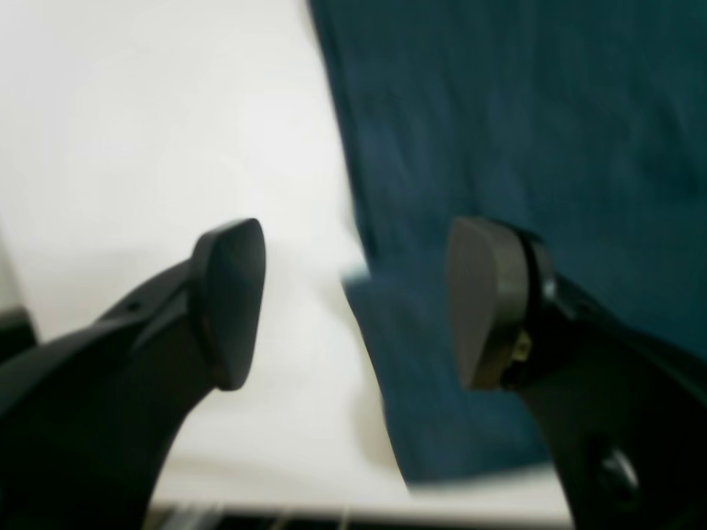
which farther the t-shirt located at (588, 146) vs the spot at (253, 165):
spot at (253, 165)
